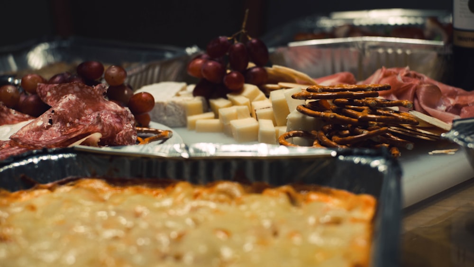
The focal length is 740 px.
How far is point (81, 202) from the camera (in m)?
0.542
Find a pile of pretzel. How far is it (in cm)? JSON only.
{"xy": [354, 117], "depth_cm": 66.6}
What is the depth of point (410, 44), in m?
0.898
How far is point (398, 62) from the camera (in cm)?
91.9
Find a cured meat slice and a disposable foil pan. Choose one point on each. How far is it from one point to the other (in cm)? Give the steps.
Cured meat slice: at (77, 119), depth ≈ 67.0 cm
Disposable foil pan: at (362, 47), depth ≈ 94.1 cm
Offset across the image ≈ 32.0 cm
Depth offset = 94.1 − 67.0 = 27.1 cm
Distance = √(offset across the image² + depth offset²) = √(32.0² + 27.1²) = 41.9 cm
